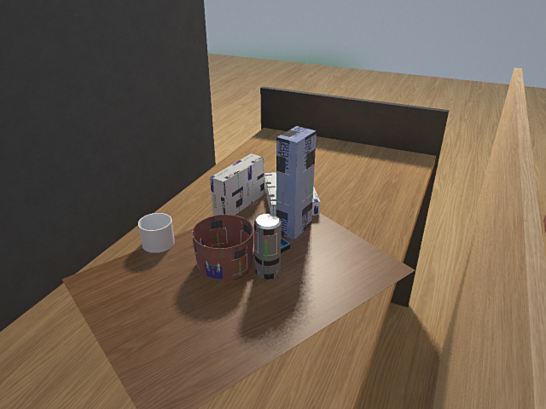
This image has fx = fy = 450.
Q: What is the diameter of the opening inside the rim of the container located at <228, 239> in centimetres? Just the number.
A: 12.4
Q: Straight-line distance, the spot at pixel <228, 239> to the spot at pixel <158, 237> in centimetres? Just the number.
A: 15.5
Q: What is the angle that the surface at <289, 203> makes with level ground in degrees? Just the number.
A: 90
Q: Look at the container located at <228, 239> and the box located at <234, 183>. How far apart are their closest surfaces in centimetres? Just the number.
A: 10.7
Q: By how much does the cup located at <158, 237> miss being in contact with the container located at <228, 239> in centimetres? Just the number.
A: 8.0
